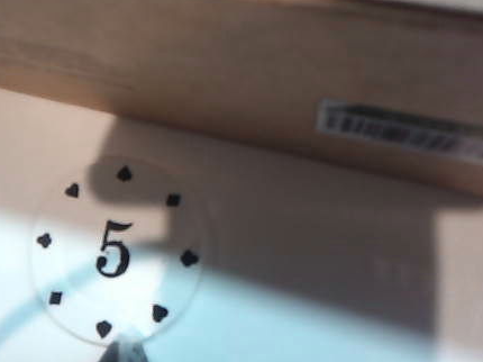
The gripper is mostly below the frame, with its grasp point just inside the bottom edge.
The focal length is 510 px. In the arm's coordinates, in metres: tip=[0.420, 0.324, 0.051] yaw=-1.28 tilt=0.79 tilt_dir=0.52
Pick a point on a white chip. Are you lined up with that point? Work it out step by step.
White chip: pixel (112, 253)
Spot straight below the gripper: (141, 337)
Offset right in the image ≈ -0.007 m
Offset up in the image ≈ 0.017 m
Image right, in the arm's axes = (cos(yaw), sin(yaw)) = (cos(-1.28), sin(-1.28)) = (0.287, -0.958)
Image up, in the arm's axes = (-sin(yaw), cos(yaw)) = (0.958, 0.287)
Move = offset right * image right + offset up * image up = -0.007 * (0.287, -0.958) + 0.017 * (0.958, 0.287) = (0.014, 0.012) m
New position = tip + move = (0.420, 0.324) + (0.014, 0.012) = (0.434, 0.336) m
Length of the move = sqrt(0.014^2 + 0.012^2) = 0.018 m
Lined up (within 0.02 m)? 0.018 < 0.02, so yes
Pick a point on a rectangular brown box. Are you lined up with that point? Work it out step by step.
Rectangular brown box: pixel (144, 34)
Spot straight below the gripper: (141, 337)
Offset right in the image ≈ 0.015 m
Offset up in the image ≈ 0.042 m
Image right, in the arm's axes = (cos(yaw), sin(yaw)) = (cos(-1.28), sin(-1.28)) = (0.287, -0.958)
Image up, in the arm's axes = (-sin(yaw), cos(yaw)) = (0.958, 0.287)
Move = offset right * image right + offset up * image up = 0.015 * (0.287, -0.958) + 0.042 * (0.958, 0.287) = (0.045, -0.002) m
New position = tip + move = (0.420, 0.324) + (0.045, -0.002) = (0.465, 0.322) m
Length of the move = sqrt(0.045^2 + (-0.002)^2) = 0.045 m
Lined up (within 0.02 m)? 0.045 >= 0.02, so no
